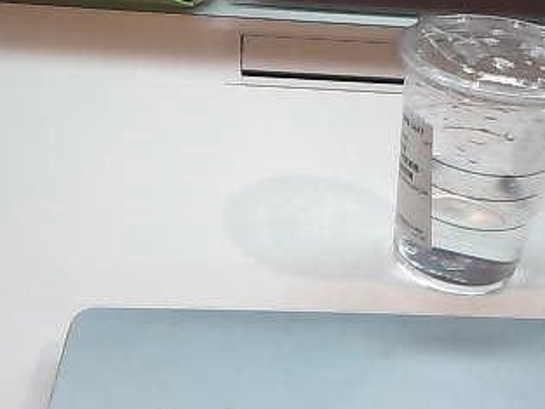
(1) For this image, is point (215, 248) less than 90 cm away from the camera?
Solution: Yes
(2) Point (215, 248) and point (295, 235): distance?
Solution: 5 cm
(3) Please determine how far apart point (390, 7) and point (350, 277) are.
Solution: 39 cm
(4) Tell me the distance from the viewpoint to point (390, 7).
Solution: 72 cm
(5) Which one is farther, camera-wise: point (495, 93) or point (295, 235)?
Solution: Point (295, 235)
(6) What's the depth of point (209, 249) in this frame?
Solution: 42 cm
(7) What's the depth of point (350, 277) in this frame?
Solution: 41 cm
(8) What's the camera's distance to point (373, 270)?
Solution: 41 cm
